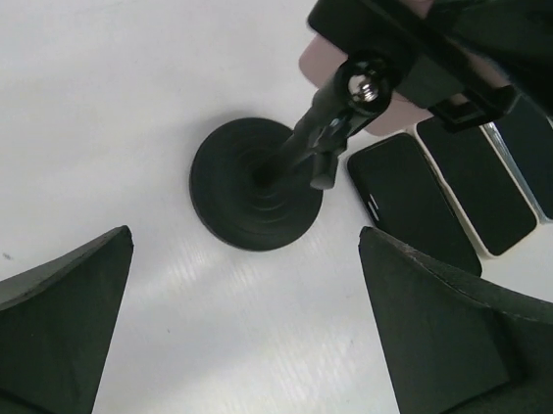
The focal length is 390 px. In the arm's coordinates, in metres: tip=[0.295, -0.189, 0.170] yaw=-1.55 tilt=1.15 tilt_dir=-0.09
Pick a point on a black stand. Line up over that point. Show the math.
Black stand: pixel (261, 173)
Going straight down, the gripper lands at: (201, 264)
Gap right in the image ≈ 0.041 m
Gap up in the image ≈ 0.068 m
Image right, in the arm's axes = (cos(yaw), sin(yaw)) = (cos(-1.55), sin(-1.55)) = (0.021, -1.000)
Image up, in the arm's axes = (-sin(yaw), cos(yaw)) = (1.000, 0.021)
Move = gap right × image right + gap up × image up = 0.041 × (0.021, -1.000) + 0.068 × (1.000, 0.021) = (0.069, -0.040) m
New position = tip + move = (0.295, -0.189) + (0.069, -0.040) = (0.364, -0.229) m
Length of the move = √(0.069² + (-0.040)²) = 0.080 m
Lined up already (within 0.02 m)? 0.080 ≥ 0.02, so no
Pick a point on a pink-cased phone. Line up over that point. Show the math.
Pink-cased phone: pixel (322, 58)
Going straight down, the gripper lands at: (201, 264)
Gap right in the image ≈ 0.048 m
Gap up in the image ≈ 0.102 m
Image right, in the arm's axes = (cos(yaw), sin(yaw)) = (cos(-1.55), sin(-1.55)) = (0.021, -1.000)
Image up, in the arm's axes = (-sin(yaw), cos(yaw)) = (1.000, 0.021)
Move = gap right × image right + gap up × image up = 0.048 × (0.021, -1.000) + 0.102 × (1.000, 0.021) = (0.103, -0.046) m
New position = tip + move = (0.295, -0.189) + (0.103, -0.046) = (0.398, -0.235) m
Length of the move = √(0.103² + (-0.046)²) = 0.113 m
Lined up already (within 0.02 m)? 0.113 ≥ 0.02, so no
